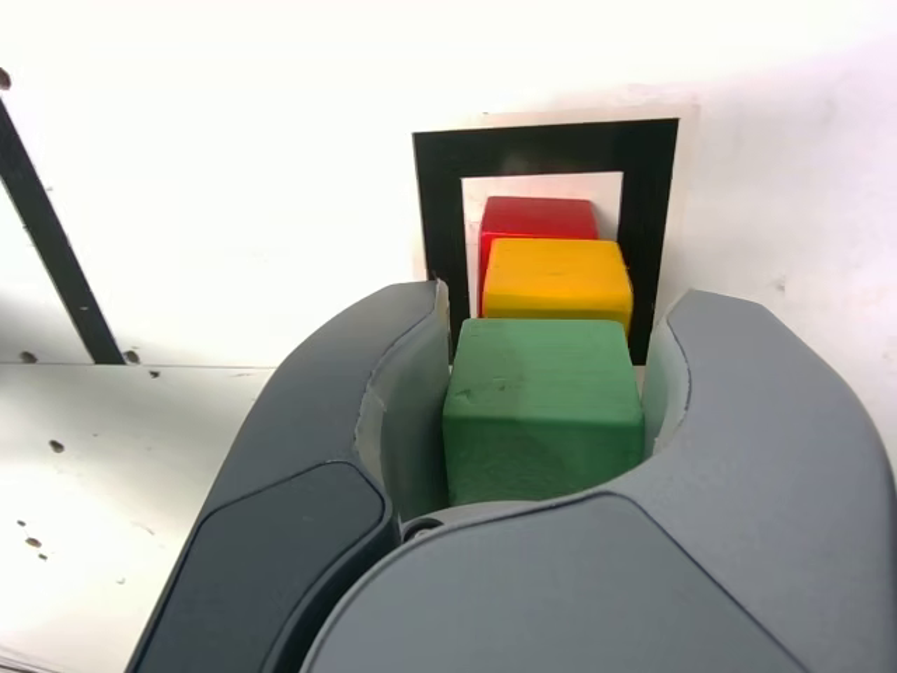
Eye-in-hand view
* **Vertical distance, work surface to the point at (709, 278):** 0 mm.
